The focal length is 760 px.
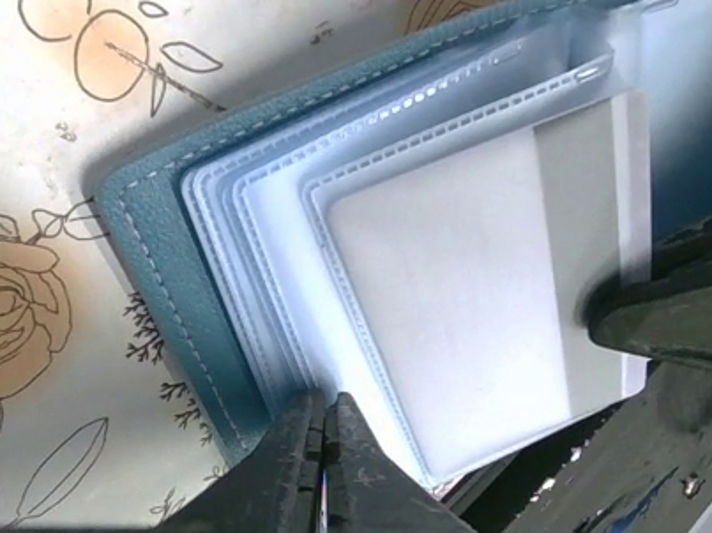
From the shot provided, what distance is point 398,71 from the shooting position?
0.125 metres

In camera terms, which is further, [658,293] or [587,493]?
[587,493]

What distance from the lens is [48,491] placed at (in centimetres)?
12.1

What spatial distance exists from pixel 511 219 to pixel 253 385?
5.5 cm

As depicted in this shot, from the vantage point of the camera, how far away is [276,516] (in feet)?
0.271

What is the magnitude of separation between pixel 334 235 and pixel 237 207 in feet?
0.059

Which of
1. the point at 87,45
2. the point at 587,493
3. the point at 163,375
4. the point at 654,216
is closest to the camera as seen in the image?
the point at 87,45

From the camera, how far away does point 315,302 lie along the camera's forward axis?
13.2cm

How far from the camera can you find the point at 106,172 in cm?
11.4

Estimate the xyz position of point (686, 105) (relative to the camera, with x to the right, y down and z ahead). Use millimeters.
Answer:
(60, -29, 141)

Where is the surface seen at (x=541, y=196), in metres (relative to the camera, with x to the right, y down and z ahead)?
(0.032, -0.012, 0.135)

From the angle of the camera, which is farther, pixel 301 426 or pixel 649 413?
pixel 649 413

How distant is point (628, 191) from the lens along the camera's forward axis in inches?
5.47

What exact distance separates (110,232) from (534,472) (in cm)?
17.1

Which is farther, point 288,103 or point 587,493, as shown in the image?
point 587,493

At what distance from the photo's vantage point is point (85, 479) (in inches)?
4.94

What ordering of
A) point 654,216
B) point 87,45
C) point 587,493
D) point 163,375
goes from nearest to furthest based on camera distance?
1. point 87,45
2. point 163,375
3. point 654,216
4. point 587,493

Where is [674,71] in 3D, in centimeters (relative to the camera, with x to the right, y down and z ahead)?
(5.5, -3.4, 13.5)

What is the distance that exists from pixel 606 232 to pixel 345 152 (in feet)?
0.176

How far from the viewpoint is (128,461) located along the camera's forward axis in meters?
0.130

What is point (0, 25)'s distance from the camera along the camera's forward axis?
0.324ft

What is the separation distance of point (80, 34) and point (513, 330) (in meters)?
0.094
